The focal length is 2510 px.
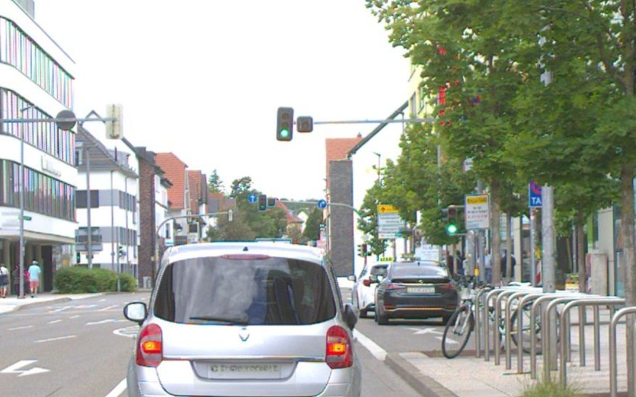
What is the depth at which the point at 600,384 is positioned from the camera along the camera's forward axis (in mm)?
26552

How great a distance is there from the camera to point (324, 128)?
3014 inches

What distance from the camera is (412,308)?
55469 mm

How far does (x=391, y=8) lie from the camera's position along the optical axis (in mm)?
34348

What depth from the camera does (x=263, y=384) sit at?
1705 centimetres

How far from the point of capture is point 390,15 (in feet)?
112

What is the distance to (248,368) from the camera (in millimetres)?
16989

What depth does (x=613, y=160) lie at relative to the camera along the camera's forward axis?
22.4m

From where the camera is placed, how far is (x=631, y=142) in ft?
72.5
